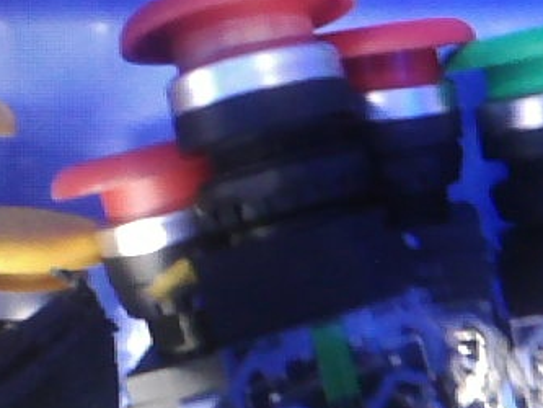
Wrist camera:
(1) Judging by the camera view, is the yellow round domed push-button cap at pixel 4,247 farther away than 0.2 meters from the gripper's fingertips, straight-line? Reply YES or NO.
Solution: NO.
(2) For the gripper to back away from the red button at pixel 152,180, is the correct image-space direction up or down?
Solution: down
(3) Going by the photo, to move the red button to where the yellow round domed push-button cap at pixel 4,247 is, would you go right or left?
Solution: left
